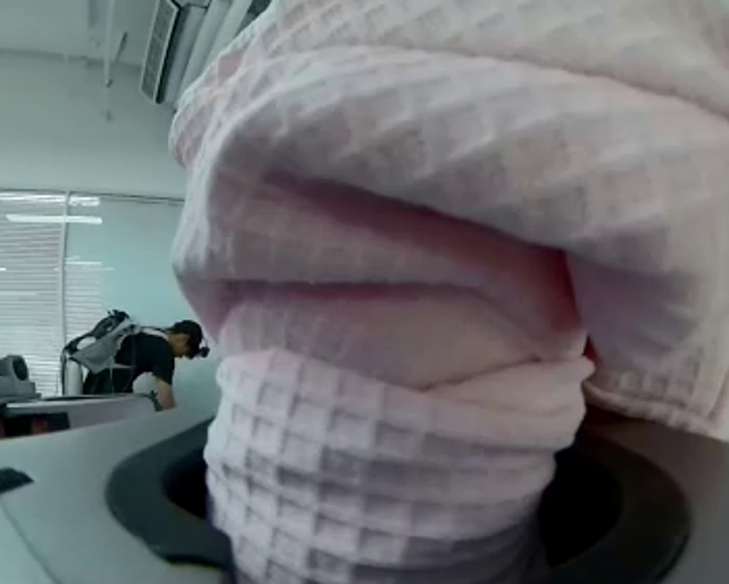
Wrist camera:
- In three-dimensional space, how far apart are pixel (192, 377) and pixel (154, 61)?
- 2.19 meters
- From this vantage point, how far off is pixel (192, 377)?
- 2.29 meters
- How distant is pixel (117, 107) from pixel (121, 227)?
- 0.99 meters
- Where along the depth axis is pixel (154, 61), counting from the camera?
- 1.39 meters
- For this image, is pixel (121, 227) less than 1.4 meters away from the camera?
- nope
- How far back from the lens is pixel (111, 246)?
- 2.00 meters
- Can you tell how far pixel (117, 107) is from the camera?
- 1.90 meters
